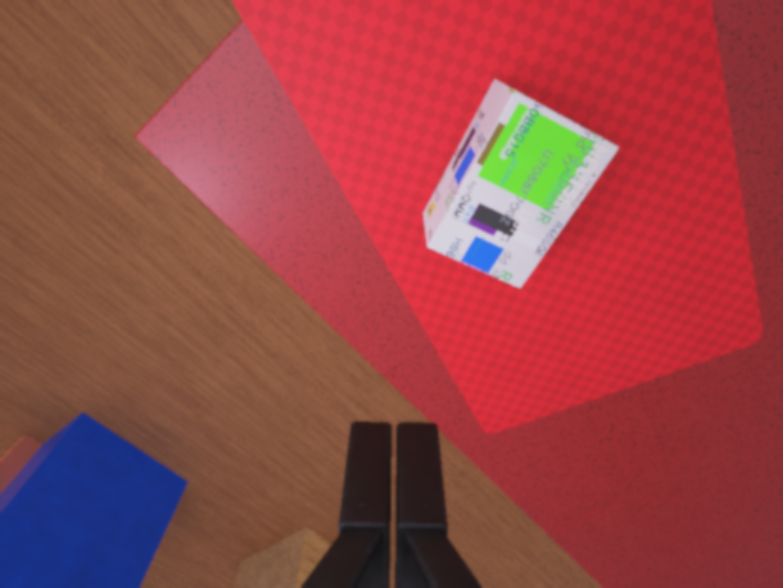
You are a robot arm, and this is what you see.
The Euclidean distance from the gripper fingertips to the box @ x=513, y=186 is 28.3 cm.
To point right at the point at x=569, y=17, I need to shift 13.5 cm right and 10.1 cm up.
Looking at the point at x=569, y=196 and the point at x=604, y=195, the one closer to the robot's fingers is the point at x=569, y=196.
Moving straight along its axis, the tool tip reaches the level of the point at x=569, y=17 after 34.9 cm.
